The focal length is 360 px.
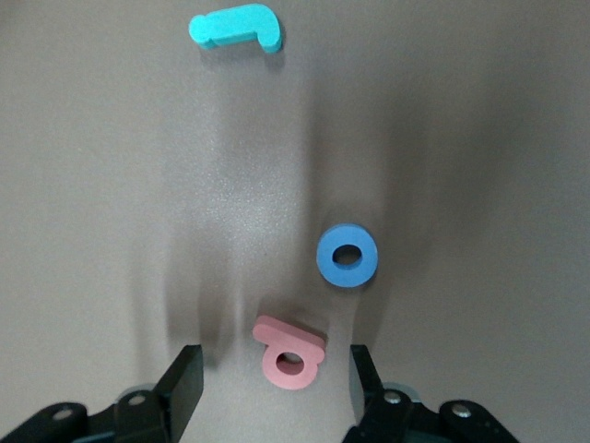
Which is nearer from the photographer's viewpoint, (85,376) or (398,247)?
(398,247)

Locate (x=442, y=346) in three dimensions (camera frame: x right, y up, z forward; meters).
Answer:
(0.062, -0.052, 0.153)

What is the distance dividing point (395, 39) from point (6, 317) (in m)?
0.21

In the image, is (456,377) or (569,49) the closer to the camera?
(569,49)

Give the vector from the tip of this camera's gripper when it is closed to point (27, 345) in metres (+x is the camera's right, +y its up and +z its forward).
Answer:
(-0.118, 0.005, 0.004)

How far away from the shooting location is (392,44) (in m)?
0.13

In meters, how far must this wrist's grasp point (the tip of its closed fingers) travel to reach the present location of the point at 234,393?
0.02

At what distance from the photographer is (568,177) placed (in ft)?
0.45

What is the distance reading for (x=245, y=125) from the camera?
0.470ft

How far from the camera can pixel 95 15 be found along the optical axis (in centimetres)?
14.0

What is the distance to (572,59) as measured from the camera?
13.1 centimetres

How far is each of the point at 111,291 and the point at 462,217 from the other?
0.508 feet

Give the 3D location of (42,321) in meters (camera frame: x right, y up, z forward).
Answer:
(-0.119, -0.045, 0.165)

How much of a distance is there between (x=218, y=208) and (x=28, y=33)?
103 mm

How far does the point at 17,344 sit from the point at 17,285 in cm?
3.0

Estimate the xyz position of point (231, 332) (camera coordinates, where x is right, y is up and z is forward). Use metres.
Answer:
(-0.029, -0.048, 0.159)

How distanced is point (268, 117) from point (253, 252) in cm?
5.6

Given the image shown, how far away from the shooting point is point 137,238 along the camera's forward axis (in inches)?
6.09

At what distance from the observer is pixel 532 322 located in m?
0.15

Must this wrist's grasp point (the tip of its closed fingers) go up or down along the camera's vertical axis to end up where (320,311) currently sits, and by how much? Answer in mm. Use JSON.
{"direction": "up", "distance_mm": 25}

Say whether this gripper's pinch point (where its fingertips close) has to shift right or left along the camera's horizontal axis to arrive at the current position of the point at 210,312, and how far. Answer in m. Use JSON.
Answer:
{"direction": "left", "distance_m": 0.028}

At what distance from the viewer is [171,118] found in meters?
0.14

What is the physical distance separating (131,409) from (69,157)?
0.11 meters

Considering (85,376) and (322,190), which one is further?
(85,376)

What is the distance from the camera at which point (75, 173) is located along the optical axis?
0.15 meters
